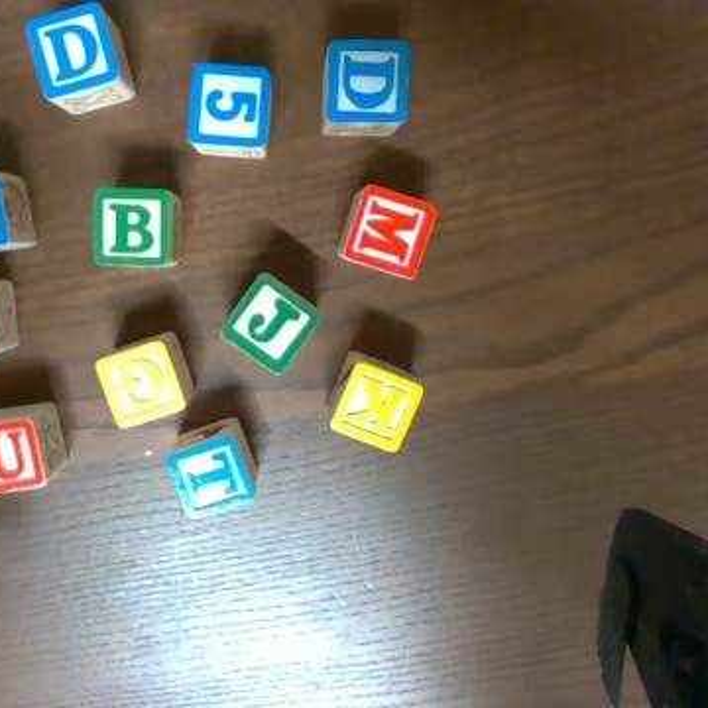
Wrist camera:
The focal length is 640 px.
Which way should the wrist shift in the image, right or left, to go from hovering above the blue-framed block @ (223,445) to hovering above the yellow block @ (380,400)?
Right
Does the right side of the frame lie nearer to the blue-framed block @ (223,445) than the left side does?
No
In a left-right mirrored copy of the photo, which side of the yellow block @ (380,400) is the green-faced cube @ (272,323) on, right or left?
Right
